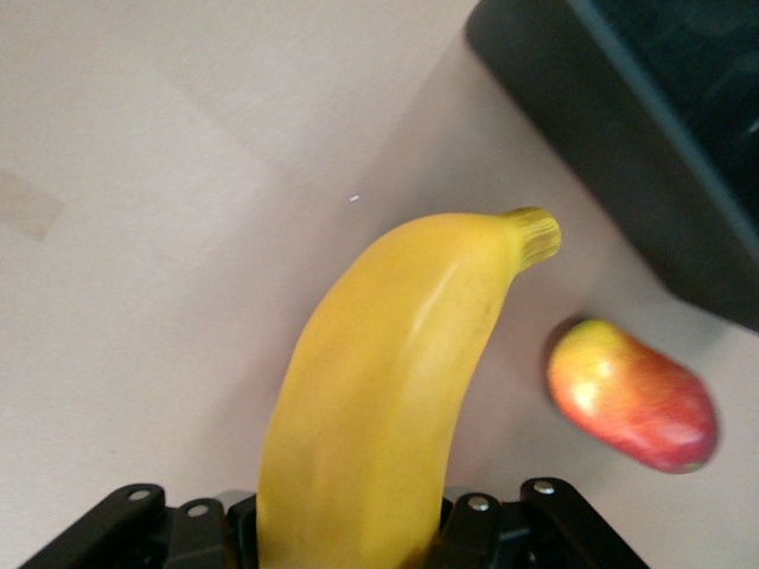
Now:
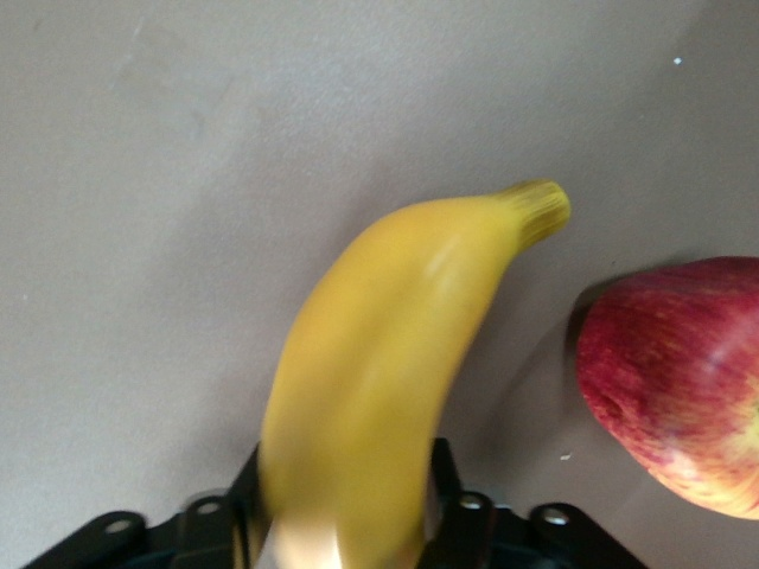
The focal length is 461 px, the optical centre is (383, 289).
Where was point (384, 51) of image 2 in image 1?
[159, 193]
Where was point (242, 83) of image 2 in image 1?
[66, 211]
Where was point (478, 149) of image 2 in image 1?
[225, 251]
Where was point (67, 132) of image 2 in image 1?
out of view
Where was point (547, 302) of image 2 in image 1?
[280, 344]
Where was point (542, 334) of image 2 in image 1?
[278, 364]
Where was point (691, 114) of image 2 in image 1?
[363, 229]
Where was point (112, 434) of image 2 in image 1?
out of view
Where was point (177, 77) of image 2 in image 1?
[21, 208]
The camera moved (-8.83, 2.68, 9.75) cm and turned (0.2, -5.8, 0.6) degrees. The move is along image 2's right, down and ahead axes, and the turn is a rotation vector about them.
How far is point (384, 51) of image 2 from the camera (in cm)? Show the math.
In image 1: (159, 193)
Lens distortion: small
Without the rotation = (159, 193) rotated by (-0.2, 5.8, -0.6) degrees = (213, 201)
Shift in x = 213 - 384 = -171 px
Pixels from centre = 213 - 383 = -170 px
Depth = (focal length · move right - pixels from centre · move ahead) / shift = (461 · (-8.83) - (-170) · 9.75) / (-171) = (-4070.63 - (-1657.5)) / (-171) = -2413.13 / (-171) = 14.1 cm
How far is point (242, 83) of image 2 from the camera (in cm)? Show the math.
In image 1: (66, 211)
Lens distortion: small
Without the rotation = (66, 211) rotated by (-0.2, 5.8, -0.6) degrees = (130, 220)
Shift in y = 220 - 83 = 137 px
Pixels from centre = 220 - 289 = -69 px
Depth = (focal length · move down - pixels from centre · move ahead) / shift = (461 · 2.68 - (-69) · 9.75) / 137 = (1235.48 - (-672.75)) / 137 = 1908.23 / 137 = 13.9 cm
